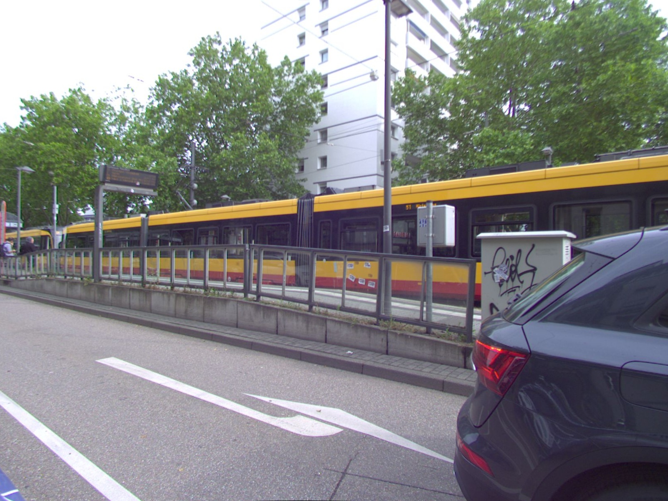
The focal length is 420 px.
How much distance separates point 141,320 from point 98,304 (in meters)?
3.16

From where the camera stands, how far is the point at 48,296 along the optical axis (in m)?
12.6

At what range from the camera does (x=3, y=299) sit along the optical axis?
13187mm

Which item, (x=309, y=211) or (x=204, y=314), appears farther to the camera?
(x=309, y=211)

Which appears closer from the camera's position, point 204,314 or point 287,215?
point 204,314

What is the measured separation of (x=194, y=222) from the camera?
18.1 meters

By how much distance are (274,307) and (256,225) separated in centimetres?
927

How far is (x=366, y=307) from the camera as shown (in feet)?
22.0

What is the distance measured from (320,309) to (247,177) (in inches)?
1204

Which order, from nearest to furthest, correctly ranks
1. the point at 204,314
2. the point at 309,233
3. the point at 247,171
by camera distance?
the point at 204,314 → the point at 309,233 → the point at 247,171

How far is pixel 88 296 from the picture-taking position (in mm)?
11023

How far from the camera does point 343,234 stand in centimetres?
1335

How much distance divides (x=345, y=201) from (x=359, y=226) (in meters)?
2.58

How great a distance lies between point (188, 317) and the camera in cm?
803

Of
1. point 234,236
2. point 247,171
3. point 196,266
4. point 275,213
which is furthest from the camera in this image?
point 247,171

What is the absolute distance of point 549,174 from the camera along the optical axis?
9716mm

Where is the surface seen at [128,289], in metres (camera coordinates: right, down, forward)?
(-4.86, 0.89, 9.54)

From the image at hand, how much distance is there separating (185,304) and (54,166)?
127 feet

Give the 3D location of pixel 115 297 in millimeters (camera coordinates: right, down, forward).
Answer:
(-5410, 1131, 9983)

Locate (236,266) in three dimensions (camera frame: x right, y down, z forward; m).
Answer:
(-3.83, 0.59, 16.14)

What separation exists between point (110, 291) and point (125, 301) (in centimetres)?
95

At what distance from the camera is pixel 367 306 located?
268 inches

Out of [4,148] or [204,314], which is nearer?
[204,314]
